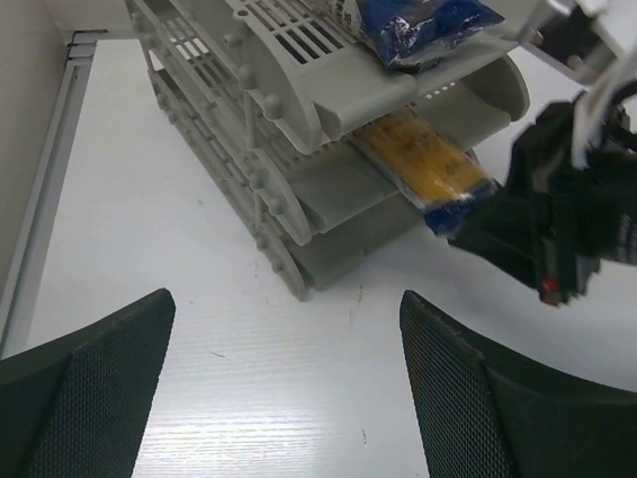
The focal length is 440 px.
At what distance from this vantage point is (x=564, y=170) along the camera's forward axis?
21.7 cm

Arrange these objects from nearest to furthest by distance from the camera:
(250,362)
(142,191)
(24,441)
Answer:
(24,441)
(250,362)
(142,191)

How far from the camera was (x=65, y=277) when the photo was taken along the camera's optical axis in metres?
0.42

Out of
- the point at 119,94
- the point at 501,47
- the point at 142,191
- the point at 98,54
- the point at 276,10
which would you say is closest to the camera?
the point at 501,47

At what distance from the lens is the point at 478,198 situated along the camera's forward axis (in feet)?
1.02

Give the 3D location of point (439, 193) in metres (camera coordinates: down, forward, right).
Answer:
(-0.033, 0.322, 0.087)

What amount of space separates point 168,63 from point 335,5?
19.7cm

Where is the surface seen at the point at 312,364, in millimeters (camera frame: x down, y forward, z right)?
(114, 398, -6)

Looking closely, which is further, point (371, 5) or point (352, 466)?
point (352, 466)

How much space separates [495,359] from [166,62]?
418mm

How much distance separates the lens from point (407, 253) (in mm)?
461

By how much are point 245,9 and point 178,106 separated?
27.6 centimetres

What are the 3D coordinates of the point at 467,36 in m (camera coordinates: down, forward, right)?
(-0.121, 0.269, 0.089)

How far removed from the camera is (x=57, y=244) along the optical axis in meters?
0.44

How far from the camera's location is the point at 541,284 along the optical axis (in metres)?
0.26

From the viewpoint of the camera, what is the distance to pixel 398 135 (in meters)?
0.35

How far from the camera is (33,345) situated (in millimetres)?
390

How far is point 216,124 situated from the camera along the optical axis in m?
0.38

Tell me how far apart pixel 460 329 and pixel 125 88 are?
0.57 m

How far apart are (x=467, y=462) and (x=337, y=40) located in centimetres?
28.1

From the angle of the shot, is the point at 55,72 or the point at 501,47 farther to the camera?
the point at 55,72

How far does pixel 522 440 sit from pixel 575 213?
0.631 feet

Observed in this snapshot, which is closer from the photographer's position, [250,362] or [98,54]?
[250,362]
